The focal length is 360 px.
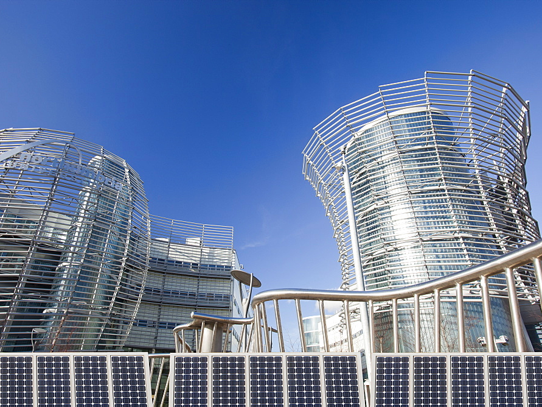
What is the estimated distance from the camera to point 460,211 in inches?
1006

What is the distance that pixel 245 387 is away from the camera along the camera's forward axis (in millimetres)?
4041

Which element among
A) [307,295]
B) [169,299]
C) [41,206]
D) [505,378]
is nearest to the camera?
[505,378]

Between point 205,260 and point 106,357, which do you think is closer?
point 106,357

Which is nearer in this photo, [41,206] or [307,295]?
[307,295]

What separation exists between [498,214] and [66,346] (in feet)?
96.6

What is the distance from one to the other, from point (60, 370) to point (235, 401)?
2.08 metres

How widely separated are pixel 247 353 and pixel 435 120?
1077 inches

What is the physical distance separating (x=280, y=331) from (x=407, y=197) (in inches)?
880

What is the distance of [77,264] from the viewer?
21966 mm

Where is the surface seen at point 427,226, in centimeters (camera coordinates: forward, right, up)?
(2540, 1096, -164)

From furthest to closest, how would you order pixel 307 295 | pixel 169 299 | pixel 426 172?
pixel 169 299, pixel 426 172, pixel 307 295

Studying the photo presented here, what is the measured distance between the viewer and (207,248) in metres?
38.0

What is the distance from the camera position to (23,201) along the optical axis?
22295mm

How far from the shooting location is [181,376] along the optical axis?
4.01m

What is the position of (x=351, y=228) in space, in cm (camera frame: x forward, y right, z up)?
(1217, 272, -83)

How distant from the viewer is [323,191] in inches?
1197

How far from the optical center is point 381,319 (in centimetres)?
2525

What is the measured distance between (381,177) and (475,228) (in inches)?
288

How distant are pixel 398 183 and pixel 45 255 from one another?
24567 mm

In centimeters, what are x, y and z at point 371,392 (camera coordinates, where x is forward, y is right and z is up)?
(398, 110, -207)

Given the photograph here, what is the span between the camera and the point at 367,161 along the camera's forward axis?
95.9 ft

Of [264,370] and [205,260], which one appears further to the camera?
[205,260]
